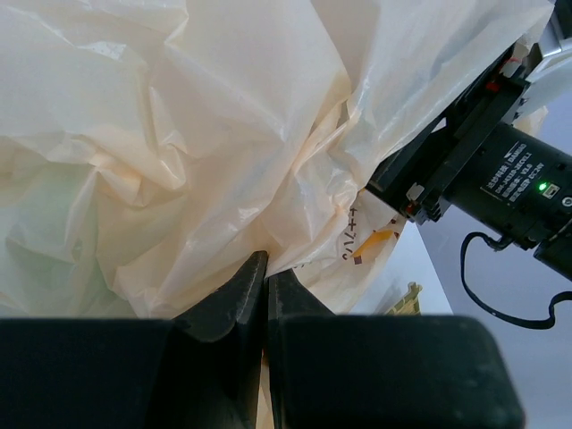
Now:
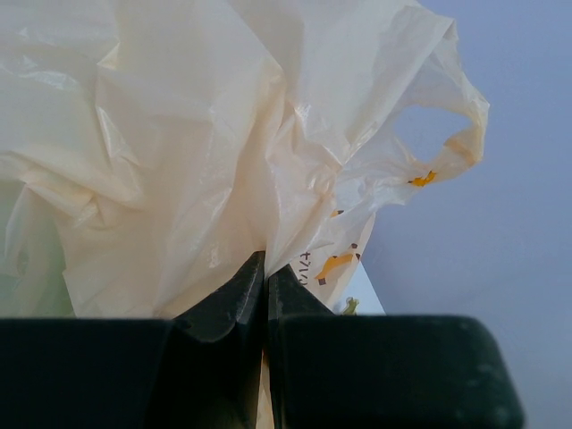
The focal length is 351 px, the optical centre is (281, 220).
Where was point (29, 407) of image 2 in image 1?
on the gripper
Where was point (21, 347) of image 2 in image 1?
on the gripper
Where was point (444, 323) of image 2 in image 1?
on the gripper
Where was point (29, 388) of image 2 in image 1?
on the gripper
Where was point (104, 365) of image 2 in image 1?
on the gripper
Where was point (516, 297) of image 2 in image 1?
out of view
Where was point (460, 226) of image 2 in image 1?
hidden
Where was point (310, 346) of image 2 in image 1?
on the gripper
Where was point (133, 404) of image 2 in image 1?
on the gripper
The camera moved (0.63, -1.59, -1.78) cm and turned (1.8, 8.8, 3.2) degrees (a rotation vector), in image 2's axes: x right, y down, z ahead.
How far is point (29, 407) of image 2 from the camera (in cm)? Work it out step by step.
Match in image 1: it moves with the camera, so can't triangulate
Depth by eye ≈ 2.9 cm
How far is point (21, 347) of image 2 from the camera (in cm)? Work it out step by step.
Match in image 1: it moves with the camera, so can't triangulate
Depth by eye ≈ 3.2 cm
